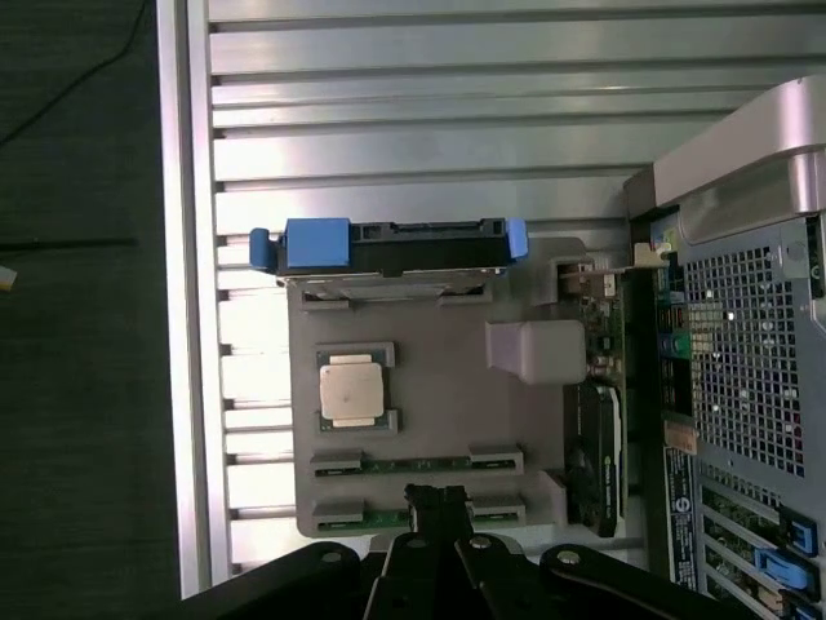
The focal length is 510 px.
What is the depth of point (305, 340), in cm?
36.6
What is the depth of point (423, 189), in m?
0.378
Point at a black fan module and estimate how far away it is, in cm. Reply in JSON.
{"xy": [387, 246], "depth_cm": 22.0}
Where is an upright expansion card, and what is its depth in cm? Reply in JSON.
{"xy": [599, 439], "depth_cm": 29.6}
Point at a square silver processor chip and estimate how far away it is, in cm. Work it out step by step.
Location: (351, 392)
Endpoints: (351, 354), (351, 426)
Apparent size = 426 - 354 = 72 px
True size ≈ 5.0 cm
Depth = focal length · true size / apparent size = 510 · 5.0 / 72 = 35.4 cm
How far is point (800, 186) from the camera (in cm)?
22.1
